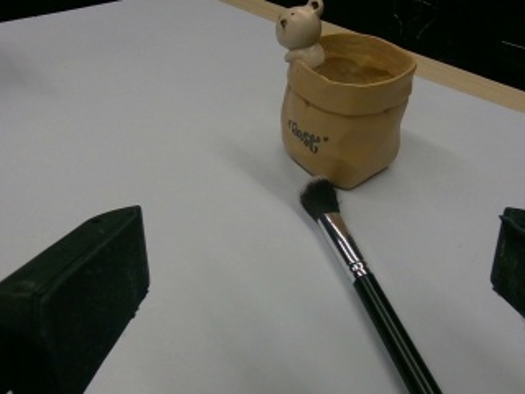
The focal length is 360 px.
> Is the tan sack-shaped pot at (348, 94)'s width bigger than 5 cm? Return a boolean.
true
> How far are the tan sack-shaped pot at (348, 94) and the black-handled makeup brush at (319, 194) from each other?
6.2 cm
> Depth reading at the small cream bear at (299, 28)?
20.1 cm
